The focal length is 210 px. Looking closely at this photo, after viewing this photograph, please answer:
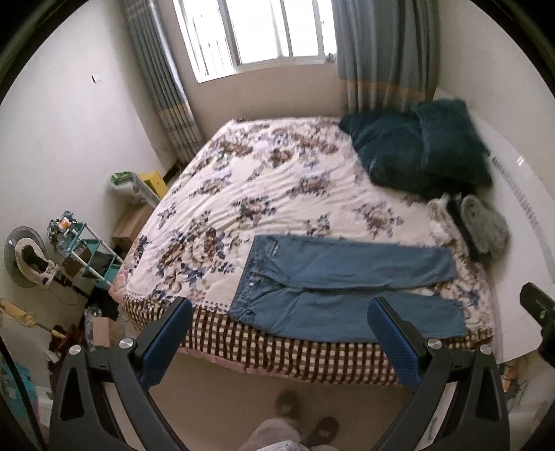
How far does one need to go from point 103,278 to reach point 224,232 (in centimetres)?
109.5

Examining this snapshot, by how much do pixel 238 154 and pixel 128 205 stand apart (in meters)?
1.226

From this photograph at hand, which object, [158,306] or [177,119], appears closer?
[158,306]

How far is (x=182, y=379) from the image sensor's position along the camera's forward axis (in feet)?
2.716

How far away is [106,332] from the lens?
97.7 cm

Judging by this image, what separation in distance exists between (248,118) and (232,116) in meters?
0.186

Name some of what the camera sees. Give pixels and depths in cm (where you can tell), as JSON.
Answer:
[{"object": "shelf rack", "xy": [83, 249]}, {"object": "floral bed", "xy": [264, 194], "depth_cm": 106.0}]

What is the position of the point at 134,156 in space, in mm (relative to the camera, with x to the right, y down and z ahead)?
(-1475, -801, 1725)

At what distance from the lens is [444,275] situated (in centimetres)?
62.2

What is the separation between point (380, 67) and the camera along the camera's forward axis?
46.30 inches

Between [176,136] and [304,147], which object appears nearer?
[304,147]

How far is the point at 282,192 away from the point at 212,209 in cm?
36.6

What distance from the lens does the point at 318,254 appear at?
80.6 cm

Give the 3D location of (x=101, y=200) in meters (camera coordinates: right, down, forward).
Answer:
(-1.551, -0.300, 1.390)

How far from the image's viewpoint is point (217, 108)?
1.883m

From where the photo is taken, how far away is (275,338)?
624 mm

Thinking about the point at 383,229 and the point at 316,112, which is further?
the point at 316,112

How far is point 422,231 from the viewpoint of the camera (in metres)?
0.790
